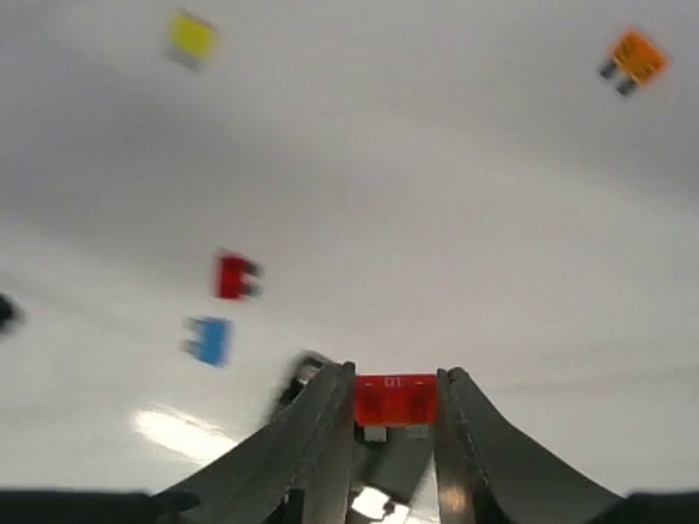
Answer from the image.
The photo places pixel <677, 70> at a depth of 243 millimetres.
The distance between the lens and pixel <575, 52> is 254 millimetres.
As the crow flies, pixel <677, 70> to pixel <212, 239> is 200 millimetres.
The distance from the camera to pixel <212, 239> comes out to 301 millimetres.
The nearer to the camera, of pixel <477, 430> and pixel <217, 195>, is pixel <477, 430>.
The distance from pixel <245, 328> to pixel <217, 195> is 59 millimetres.
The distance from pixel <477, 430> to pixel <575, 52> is 199 millimetres.
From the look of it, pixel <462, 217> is 269 millimetres from the camera.
